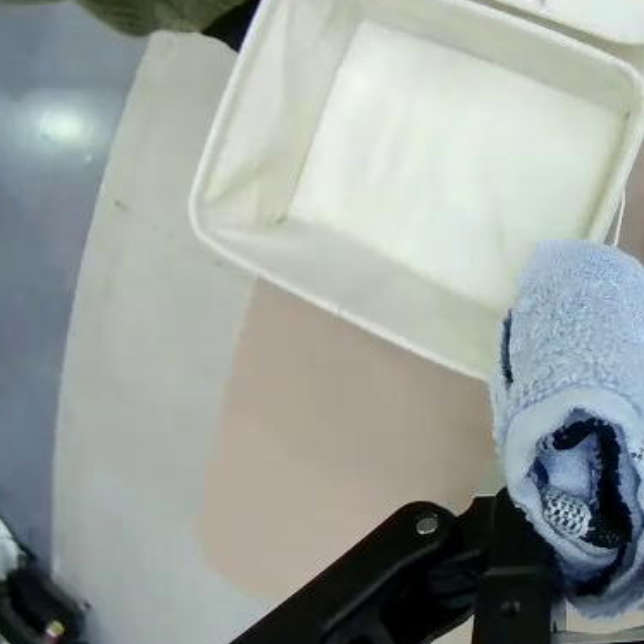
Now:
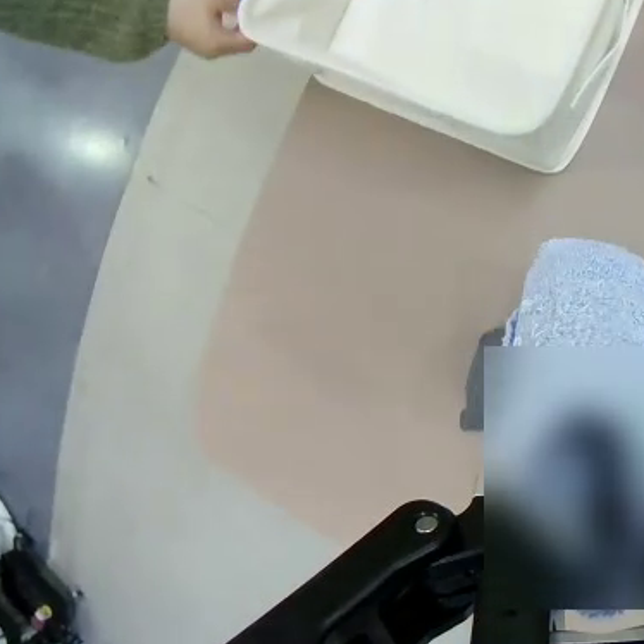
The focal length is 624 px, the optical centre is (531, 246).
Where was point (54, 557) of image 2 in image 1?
[57, 571]
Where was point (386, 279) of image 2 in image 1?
[377, 437]
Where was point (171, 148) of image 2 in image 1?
[137, 172]
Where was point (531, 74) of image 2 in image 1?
[515, 238]
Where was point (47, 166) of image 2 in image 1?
[13, 188]
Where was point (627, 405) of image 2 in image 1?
moved
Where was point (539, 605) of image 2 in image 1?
on the gripper
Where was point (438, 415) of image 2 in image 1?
hidden
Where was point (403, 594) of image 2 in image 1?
on the gripper
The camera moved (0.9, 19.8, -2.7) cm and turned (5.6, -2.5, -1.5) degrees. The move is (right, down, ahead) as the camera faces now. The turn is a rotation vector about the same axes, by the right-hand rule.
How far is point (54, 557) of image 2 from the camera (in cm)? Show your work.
In image 1: (57, 571)
Lens distortion: too large to triangulate
Depth by eye ≈ 167.9 cm
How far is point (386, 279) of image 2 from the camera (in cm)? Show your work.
In image 1: (377, 437)
Lens distortion: too large to triangulate
Depth by eye ≈ 56.9 cm
